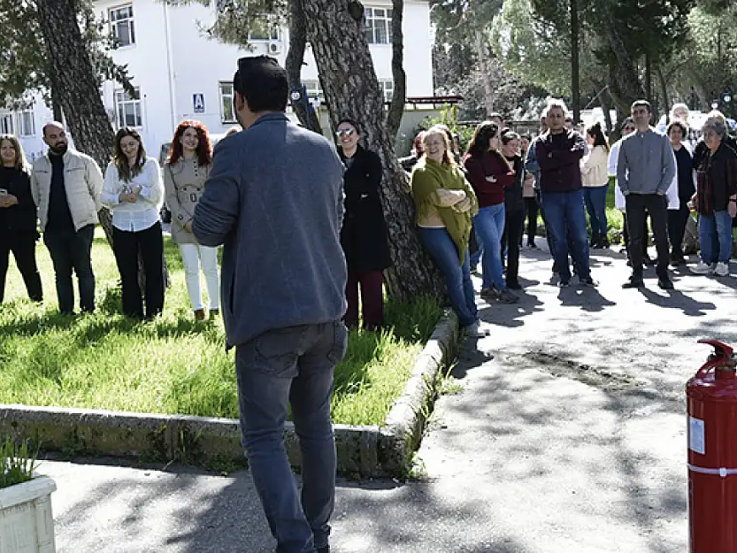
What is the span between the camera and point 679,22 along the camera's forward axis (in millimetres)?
25425

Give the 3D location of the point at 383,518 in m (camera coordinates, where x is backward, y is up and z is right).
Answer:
(-5.30, -1.16, 0.07)

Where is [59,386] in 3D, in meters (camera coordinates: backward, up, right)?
(-7.25, -0.72, -2.03)

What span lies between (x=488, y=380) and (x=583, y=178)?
7.45m

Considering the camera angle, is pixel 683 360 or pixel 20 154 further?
pixel 20 154

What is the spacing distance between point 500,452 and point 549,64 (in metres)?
43.2

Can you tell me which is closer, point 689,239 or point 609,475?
point 609,475

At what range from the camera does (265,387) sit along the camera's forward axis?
427 centimetres

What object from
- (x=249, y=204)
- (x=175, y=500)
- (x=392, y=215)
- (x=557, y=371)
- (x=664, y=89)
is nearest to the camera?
(x=249, y=204)

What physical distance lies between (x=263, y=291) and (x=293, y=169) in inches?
19.0

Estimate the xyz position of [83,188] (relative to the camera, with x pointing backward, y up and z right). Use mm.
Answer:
(-10218, 810, -2634)

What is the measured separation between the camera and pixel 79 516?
5.45 meters

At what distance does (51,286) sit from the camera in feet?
44.9

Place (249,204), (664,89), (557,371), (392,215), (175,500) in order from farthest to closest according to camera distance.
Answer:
(664,89), (392,215), (557,371), (175,500), (249,204)

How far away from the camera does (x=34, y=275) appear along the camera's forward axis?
1148cm

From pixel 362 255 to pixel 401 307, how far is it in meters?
1.11

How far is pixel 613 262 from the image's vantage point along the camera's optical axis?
14.3 m

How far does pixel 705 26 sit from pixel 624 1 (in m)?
21.7

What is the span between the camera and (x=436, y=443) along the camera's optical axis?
652cm

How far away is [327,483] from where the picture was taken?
461 cm

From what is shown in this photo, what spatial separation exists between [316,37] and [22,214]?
11.1 feet

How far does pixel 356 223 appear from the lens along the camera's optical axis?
8875 millimetres
